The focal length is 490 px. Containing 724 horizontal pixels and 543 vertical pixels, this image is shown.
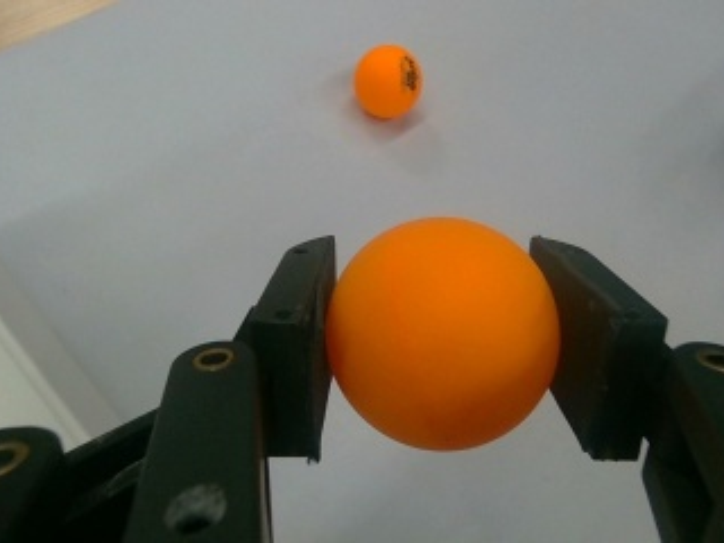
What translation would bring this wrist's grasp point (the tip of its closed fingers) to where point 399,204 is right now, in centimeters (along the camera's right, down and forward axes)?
(0.7, -3.9, 16.4)

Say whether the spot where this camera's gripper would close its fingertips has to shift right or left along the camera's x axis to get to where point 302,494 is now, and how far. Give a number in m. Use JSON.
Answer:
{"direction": "left", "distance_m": 0.040}

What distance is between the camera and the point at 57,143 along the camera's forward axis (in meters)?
0.27

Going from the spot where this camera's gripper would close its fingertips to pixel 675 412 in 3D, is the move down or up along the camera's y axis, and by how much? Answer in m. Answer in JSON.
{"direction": "down", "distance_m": 0.018}

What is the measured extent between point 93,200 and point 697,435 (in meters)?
0.27

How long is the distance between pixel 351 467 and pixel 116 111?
0.23 metres

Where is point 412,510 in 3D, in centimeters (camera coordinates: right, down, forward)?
(2.2, 10.2, 20.8)

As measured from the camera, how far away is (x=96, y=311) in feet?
0.76

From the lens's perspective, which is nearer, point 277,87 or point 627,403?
point 627,403

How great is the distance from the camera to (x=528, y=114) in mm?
318

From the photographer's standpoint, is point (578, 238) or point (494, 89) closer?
point (578, 238)

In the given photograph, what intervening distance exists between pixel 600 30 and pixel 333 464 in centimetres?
36.4

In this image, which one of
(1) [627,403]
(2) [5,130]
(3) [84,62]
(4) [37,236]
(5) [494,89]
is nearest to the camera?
(1) [627,403]

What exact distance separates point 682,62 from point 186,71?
357 millimetres

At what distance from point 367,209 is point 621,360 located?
20.8 centimetres

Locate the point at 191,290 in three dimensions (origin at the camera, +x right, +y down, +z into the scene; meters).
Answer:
(-0.082, 0.009, 0.241)

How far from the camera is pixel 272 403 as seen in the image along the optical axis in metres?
0.08

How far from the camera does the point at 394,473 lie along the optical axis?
21.4 cm

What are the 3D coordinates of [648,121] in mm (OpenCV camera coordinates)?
(199, -105, 331)

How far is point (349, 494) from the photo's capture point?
20.8cm

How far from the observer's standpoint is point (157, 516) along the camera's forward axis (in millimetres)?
48

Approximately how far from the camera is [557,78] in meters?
0.34

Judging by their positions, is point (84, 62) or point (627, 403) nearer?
point (627, 403)

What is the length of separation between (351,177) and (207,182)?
7.9cm

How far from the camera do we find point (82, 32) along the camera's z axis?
30.3cm

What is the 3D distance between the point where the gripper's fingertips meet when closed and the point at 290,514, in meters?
0.14

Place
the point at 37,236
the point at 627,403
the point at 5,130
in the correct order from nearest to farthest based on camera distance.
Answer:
the point at 627,403 → the point at 37,236 → the point at 5,130
